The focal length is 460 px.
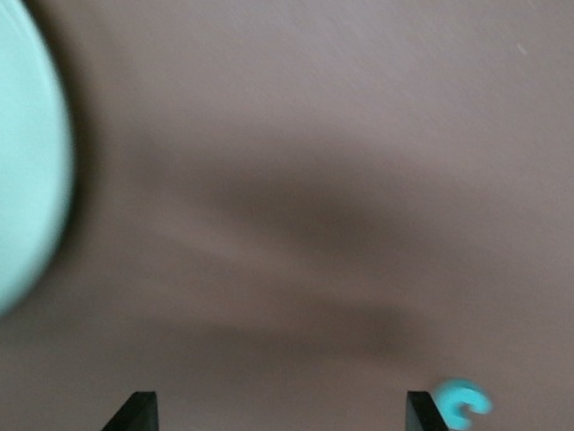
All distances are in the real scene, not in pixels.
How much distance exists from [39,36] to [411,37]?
0.158 metres

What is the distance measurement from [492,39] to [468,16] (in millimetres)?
14

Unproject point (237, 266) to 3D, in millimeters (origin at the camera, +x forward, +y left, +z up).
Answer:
(223, 23, -24)

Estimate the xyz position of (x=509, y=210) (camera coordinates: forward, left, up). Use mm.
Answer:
(204, -101, 2)

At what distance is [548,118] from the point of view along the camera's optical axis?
19.3 centimetres

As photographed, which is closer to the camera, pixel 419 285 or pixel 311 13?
pixel 311 13

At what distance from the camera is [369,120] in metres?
0.200

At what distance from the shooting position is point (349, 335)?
0.743 feet

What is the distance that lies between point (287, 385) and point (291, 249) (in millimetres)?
74

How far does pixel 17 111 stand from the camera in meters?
0.209

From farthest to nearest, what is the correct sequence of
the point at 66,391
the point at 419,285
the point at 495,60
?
the point at 66,391 > the point at 419,285 > the point at 495,60

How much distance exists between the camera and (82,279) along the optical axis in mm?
231

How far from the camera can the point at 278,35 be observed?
0.196 m

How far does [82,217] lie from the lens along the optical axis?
0.731 feet

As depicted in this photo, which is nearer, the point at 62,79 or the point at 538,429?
the point at 62,79

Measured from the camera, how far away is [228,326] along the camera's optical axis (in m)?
0.231

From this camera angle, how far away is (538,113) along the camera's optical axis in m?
0.193

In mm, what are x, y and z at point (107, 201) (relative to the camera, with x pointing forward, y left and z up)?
(220, 84, 6)

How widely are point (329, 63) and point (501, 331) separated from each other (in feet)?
0.496

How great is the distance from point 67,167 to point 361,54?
0.433 ft

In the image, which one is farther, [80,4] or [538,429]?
[538,429]

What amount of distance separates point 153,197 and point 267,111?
0.067 metres

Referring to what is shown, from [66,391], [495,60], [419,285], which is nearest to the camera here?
[495,60]
